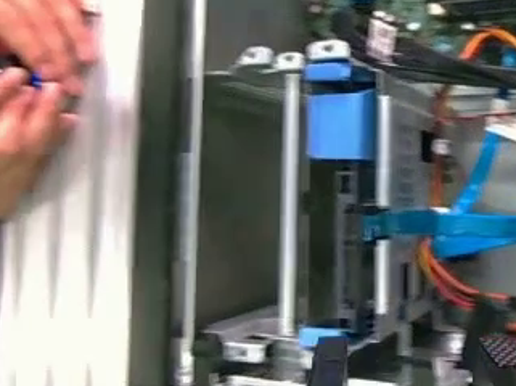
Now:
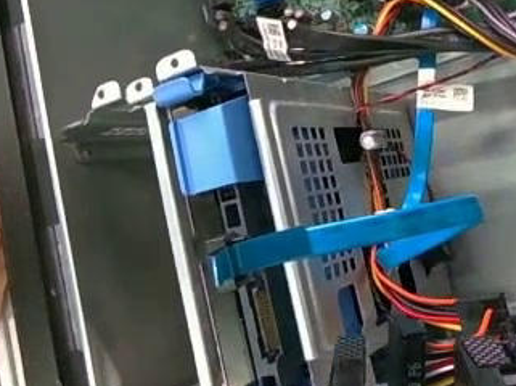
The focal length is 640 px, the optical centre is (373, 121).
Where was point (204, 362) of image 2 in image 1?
[290, 296]
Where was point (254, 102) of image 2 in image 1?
[384, 98]
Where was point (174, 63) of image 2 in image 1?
[328, 48]
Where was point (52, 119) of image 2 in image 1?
[203, 64]
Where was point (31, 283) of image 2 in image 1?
[157, 196]
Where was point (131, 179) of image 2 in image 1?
[225, 126]
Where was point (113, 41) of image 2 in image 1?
[242, 4]
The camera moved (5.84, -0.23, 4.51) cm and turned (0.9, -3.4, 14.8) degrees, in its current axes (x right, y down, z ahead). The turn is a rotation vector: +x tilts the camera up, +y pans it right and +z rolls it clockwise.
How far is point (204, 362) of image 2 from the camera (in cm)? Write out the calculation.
In image 1: (290, 296)
Lens distortion: small
Without the rotation = (290, 296) rotated by (-0.9, 3.4, -14.8) degrees = (376, 317)
Shift in x = 376 - 204 = 172 px
Pixels from centre = 376 - 373 = 3 px
Depth = (focal length × move right - pixels from centre × move ahead) / shift = (640 × 5.84 - 3 × 4.51) / 172 = (3737.6 - 13.53) / 172 = 3724.07 / 172 = 21.7 cm
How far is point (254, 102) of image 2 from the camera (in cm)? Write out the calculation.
In image 1: (384, 98)
Lens distortion: small
Without the rotation = (384, 98) rotated by (-0.9, 3.4, -14.8) degrees = (417, 101)
Shift in x = 417 - 254 = 163 px
Pixels from centre = 417 - 373 = 44 px
Depth = (focal length × move right - pixels from centre × move ahead) / shift = (640 × 5.84 - 44 × 4.51) / 163 = (3737.6 - 198.44) / 163 = 3539.16 / 163 = 21.7 cm
